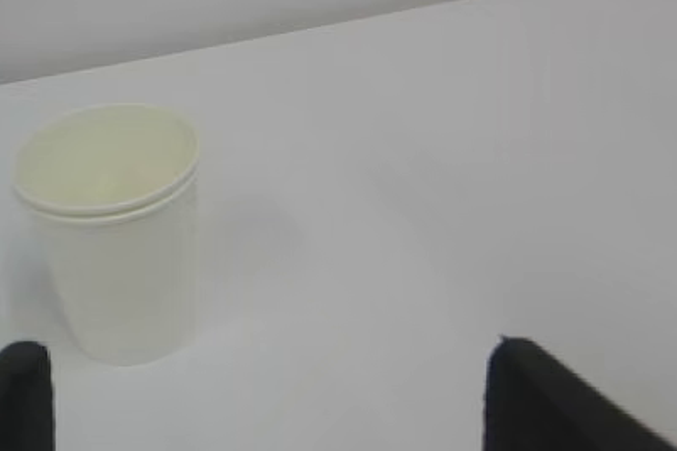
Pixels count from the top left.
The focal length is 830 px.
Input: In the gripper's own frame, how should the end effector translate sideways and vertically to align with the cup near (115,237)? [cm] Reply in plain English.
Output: You'd move 5.2 cm left and 4.5 cm down.
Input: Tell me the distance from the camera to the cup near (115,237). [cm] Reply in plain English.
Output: Depth: 28.9 cm.
